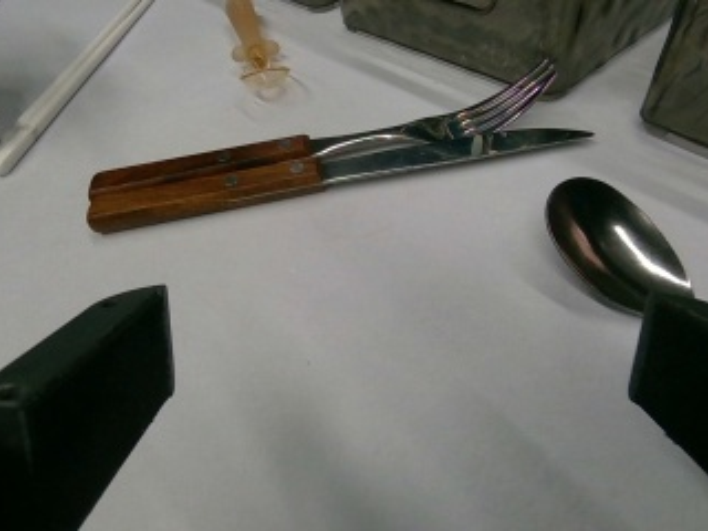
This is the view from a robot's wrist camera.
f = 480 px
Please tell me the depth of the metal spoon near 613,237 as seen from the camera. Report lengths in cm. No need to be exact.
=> 14
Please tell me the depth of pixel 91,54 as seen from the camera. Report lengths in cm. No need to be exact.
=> 32
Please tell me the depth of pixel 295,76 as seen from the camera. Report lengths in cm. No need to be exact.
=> 26
